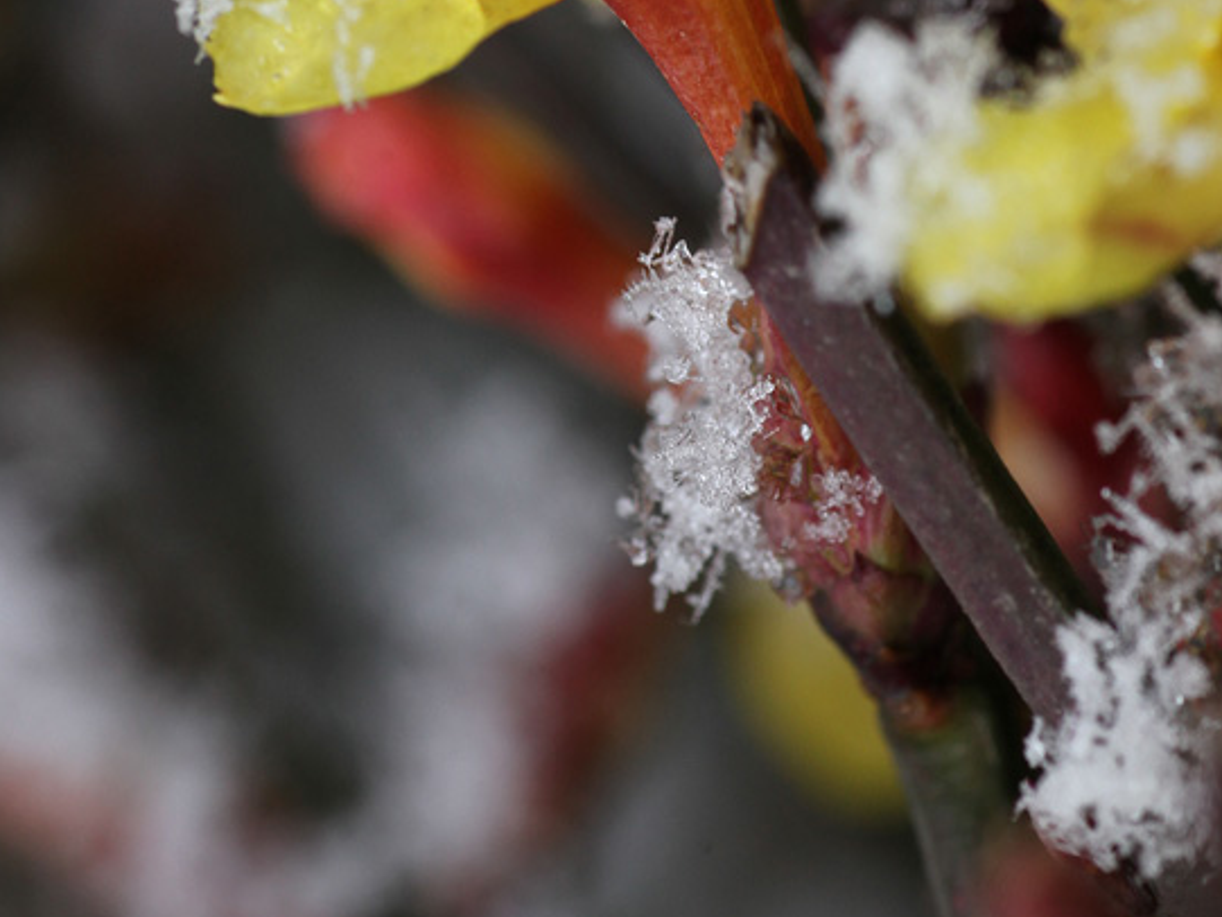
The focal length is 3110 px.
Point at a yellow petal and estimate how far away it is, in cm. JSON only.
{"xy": [1067, 208], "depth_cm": 8.1}
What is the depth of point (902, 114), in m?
0.084
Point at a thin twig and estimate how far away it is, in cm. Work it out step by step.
Location: (911, 434)
Endpoints: (744, 141), (1062, 708)
Span in pixels = √((1062 − 744)² + (708 − 141)²) = 650 px
Actual span ≈ 1.9 cm
Distance from the camera = focal length × actual span / span in pixels = 3110 × 1.9 / 650 = 9.1 cm
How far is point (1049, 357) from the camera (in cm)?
11.1
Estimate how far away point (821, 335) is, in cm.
8.8
